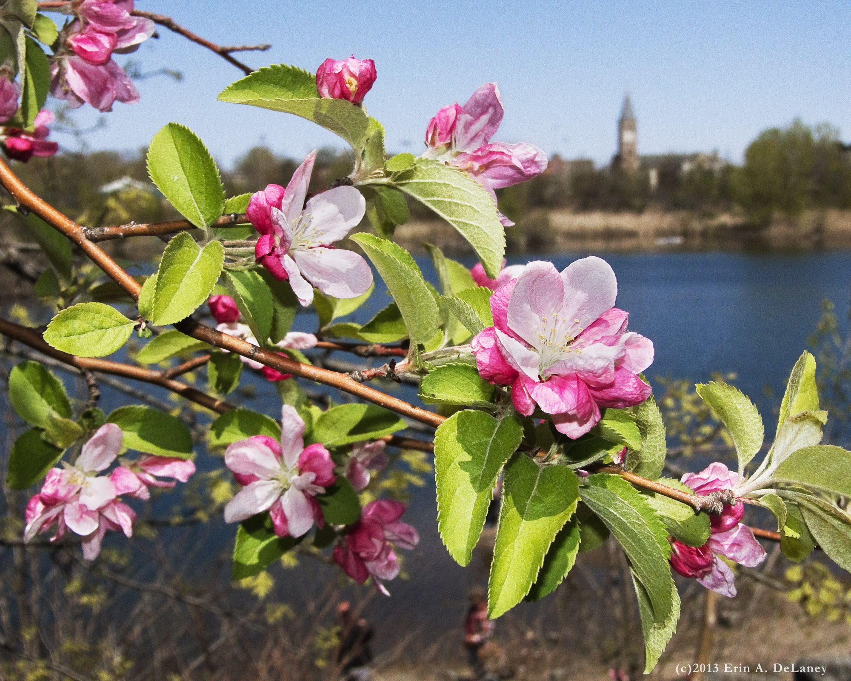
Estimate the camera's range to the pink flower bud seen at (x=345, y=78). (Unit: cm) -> 27.7 cm.
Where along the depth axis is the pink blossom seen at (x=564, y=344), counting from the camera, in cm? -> 25.3 cm.
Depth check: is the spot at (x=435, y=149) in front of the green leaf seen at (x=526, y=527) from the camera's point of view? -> Nope.
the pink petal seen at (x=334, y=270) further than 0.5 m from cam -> Nope.
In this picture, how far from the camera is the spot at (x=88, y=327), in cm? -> 27.3 cm.
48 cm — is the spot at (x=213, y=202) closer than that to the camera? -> Yep.
